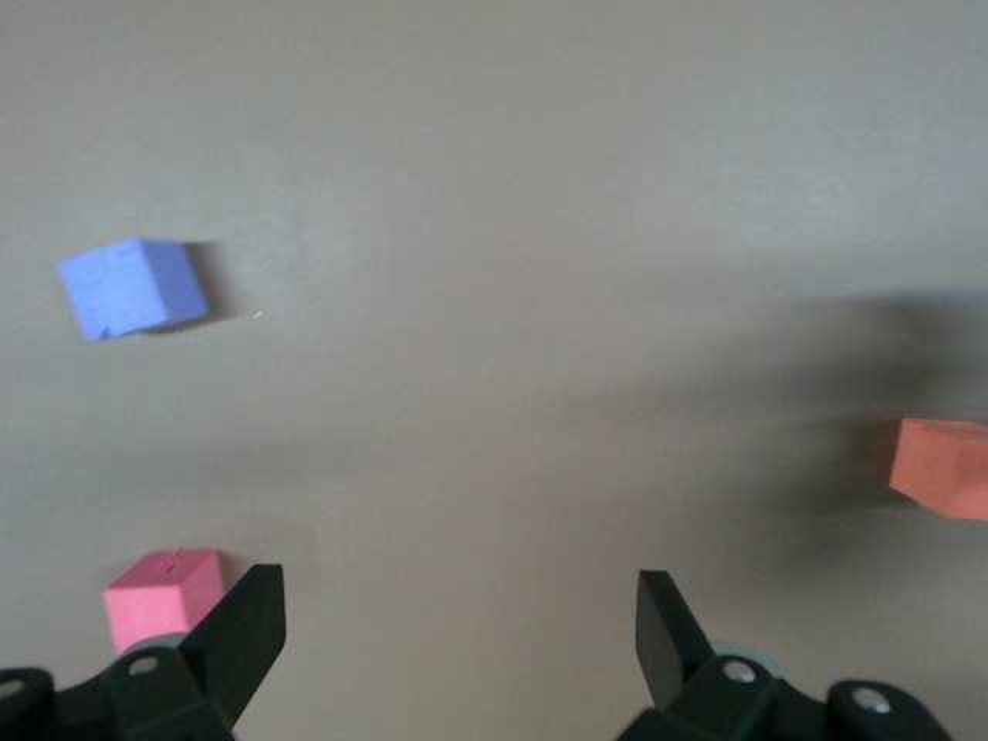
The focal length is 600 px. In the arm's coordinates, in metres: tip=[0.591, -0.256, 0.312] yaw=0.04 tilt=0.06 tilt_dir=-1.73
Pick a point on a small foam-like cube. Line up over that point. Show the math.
Small foam-like cube: pixel (131, 286)
Spot straight below the gripper: (491, 395)
Offset right in the picture ≈ -0.244 m
Offset up in the picture ≈ 0.091 m
Picture right, in the arm's axes = (cos(yaw), sin(yaw)) = (cos(0.04), sin(0.04)) = (0.999, 0.040)
Picture up, in the arm's axes = (-sin(yaw), cos(yaw)) = (-0.040, 0.999)
Move = offset right · picture right + offset up · picture up = -0.244 · (0.999, 0.040) + 0.091 · (-0.040, 0.999) = (-0.247, 0.081) m
Goal = tip + move = (0.591, -0.256) + (-0.247, 0.081) = (0.344, -0.175) m
Distance to move = √((-0.247)² + 0.081²) = 0.260 m
Already lined up (within 0.02 m)? 0.260 ≥ 0.02, so no
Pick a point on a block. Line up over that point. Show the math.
Block: pixel (942, 454)
Spot straight below the gripper: (491, 395)
Offset right in the picture ≈ 0.330 m
Offset up in the picture ≈ -0.039 m
Picture right, in the arm's axes = (cos(yaw), sin(yaw)) = (cos(0.04), sin(0.04)) = (0.999, 0.040)
Picture up, in the arm's axes = (-sin(yaw), cos(yaw)) = (-0.040, 0.999)
Move = offset right · picture right + offset up · picture up = 0.330 · (0.999, 0.040) + (-0.039) · (-0.040, 0.999) = (0.331, -0.026) m
Goal = tip + move = (0.591, -0.256) + (0.331, -0.026) = (0.922, -0.282) m
Distance to move = √(0.331² + (-0.026)²) = 0.332 m
Already lined up (within 0.02 m)? 0.332 ≥ 0.02, so no
